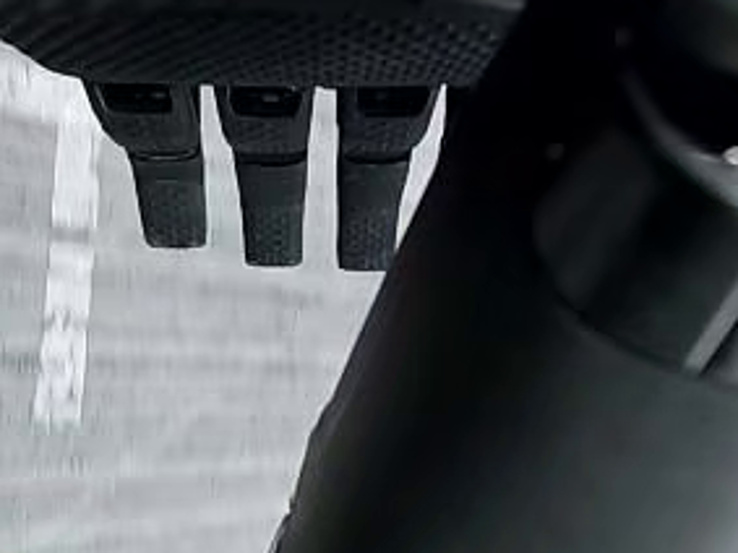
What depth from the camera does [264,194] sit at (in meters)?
0.160

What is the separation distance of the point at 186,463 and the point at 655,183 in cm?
70.9

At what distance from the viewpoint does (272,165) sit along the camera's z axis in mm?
148

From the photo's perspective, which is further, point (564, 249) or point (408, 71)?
point (408, 71)

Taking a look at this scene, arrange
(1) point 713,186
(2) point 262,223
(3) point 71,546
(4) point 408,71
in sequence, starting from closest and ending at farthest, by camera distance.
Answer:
1. (1) point 713,186
2. (4) point 408,71
3. (2) point 262,223
4. (3) point 71,546

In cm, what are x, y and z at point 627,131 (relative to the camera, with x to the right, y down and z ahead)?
(1.4, -0.8, 4.4)

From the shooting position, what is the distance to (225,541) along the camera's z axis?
728 mm

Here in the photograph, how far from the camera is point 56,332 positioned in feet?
2.067

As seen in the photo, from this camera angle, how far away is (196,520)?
0.709 metres

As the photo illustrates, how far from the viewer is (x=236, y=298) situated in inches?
29.81

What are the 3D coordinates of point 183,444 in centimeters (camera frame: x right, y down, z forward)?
(-17.0, 15.5, 70.4)

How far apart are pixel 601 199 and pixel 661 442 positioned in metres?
0.016

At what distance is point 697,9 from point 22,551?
0.668m

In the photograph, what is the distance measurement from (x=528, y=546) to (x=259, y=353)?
72.8 cm

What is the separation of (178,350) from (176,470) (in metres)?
0.110

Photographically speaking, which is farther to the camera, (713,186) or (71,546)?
(71,546)

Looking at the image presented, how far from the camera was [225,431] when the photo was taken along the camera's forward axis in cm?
73.8

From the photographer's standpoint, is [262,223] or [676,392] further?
[262,223]

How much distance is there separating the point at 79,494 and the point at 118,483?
0.035m

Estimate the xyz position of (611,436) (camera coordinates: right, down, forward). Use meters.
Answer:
(0.015, 0.010, 0.050)

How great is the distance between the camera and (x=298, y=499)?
6.8 centimetres

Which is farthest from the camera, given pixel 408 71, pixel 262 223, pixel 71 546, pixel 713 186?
pixel 71 546

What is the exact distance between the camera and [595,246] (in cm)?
4.6
